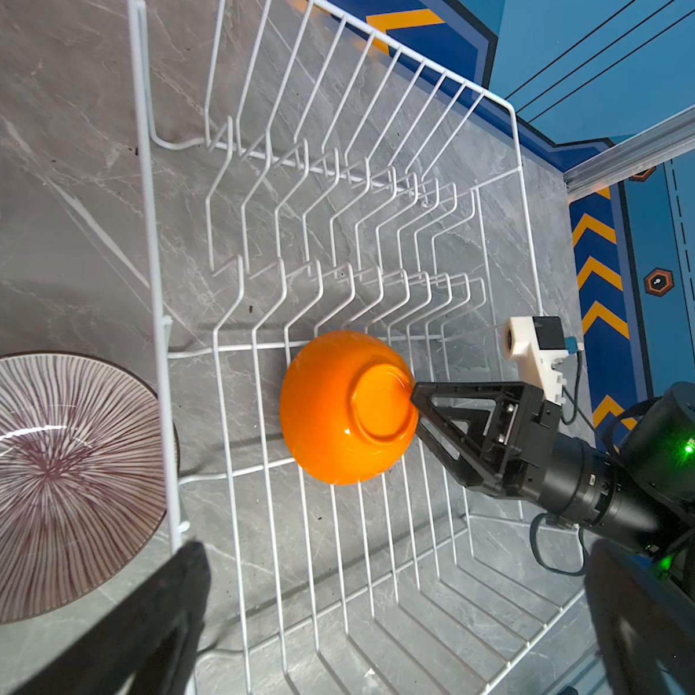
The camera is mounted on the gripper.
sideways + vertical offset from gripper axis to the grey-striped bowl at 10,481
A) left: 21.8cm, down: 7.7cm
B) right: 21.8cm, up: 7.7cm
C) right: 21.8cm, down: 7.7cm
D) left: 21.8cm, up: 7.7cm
A)
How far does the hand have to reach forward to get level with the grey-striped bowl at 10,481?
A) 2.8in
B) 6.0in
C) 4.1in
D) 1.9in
C)
